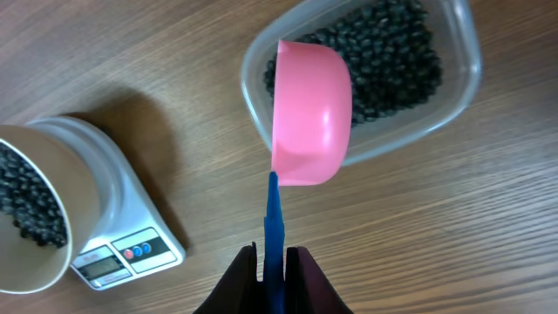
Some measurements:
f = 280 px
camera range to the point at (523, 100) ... 10.1 in.
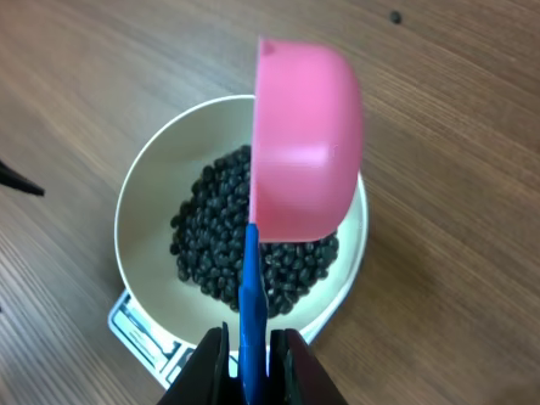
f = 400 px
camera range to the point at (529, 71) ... 13.1 in.
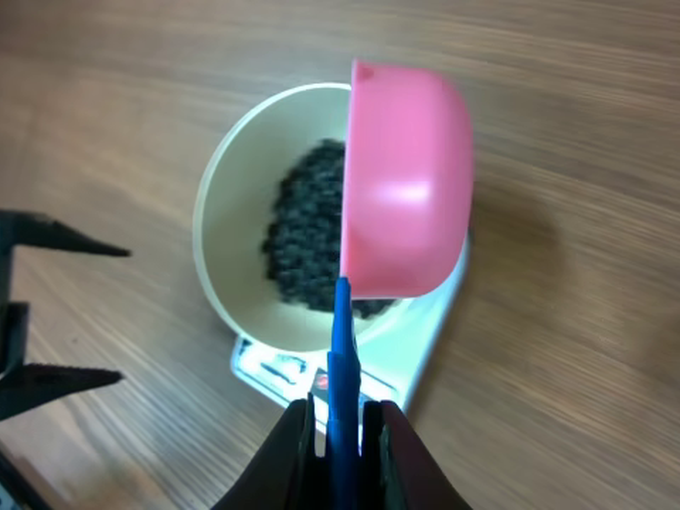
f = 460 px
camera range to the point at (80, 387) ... 13.1 in.
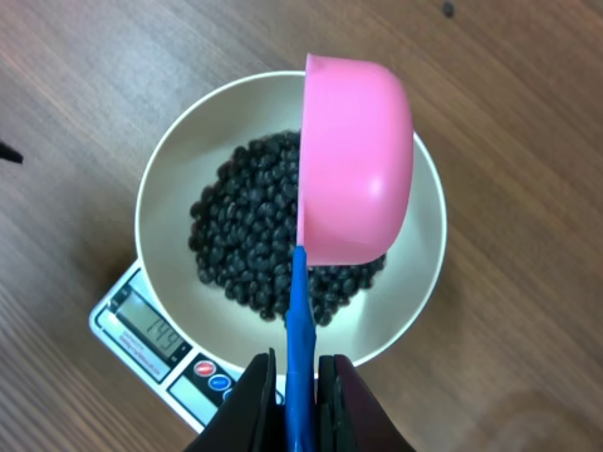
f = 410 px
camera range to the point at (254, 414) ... 2.6 in.
